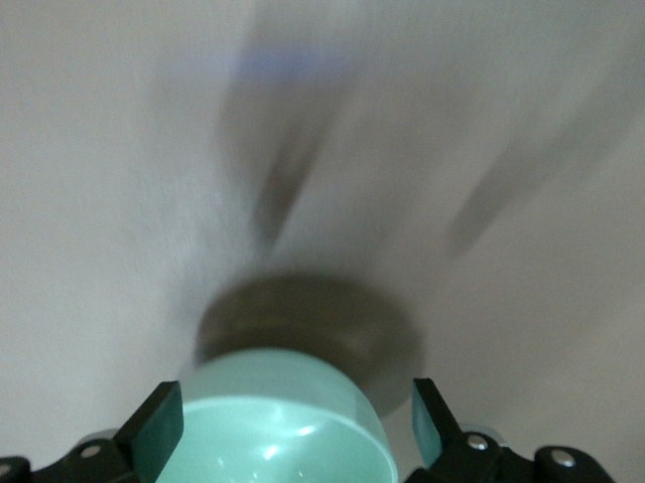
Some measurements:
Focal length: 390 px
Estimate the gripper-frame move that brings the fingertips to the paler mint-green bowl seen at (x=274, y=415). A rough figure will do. Move 0.02 meters to the left, 0.05 meters down and 0.06 meters forward.
